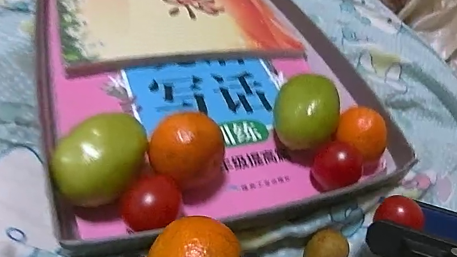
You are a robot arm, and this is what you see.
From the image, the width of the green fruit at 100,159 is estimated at 1.9 inches.
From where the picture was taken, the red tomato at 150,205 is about 5.9 inches away.
